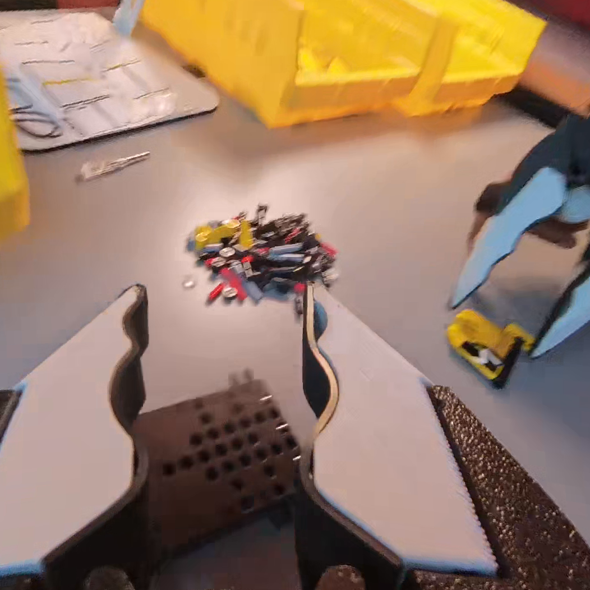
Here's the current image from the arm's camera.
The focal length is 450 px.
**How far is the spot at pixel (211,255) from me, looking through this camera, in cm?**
30.1

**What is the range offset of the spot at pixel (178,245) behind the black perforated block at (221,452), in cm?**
11.5

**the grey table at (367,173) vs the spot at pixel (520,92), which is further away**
spot at pixel (520,92)

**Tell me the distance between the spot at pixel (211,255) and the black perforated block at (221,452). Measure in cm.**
14.9

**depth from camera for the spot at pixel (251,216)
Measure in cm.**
35.5

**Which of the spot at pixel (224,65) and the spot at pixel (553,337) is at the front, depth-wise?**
spot at pixel (553,337)

